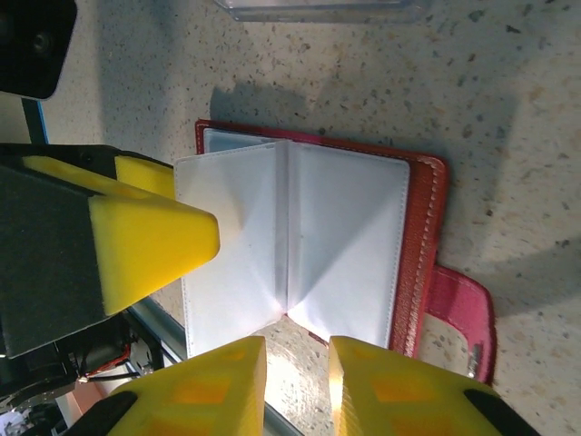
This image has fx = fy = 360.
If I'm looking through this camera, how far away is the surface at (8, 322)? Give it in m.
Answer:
0.102
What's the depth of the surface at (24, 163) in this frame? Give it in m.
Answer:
0.102
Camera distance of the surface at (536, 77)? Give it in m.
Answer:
0.099
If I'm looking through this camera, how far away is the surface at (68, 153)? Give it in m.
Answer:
0.152
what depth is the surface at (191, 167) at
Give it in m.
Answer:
0.133
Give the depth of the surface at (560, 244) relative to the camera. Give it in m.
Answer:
0.104
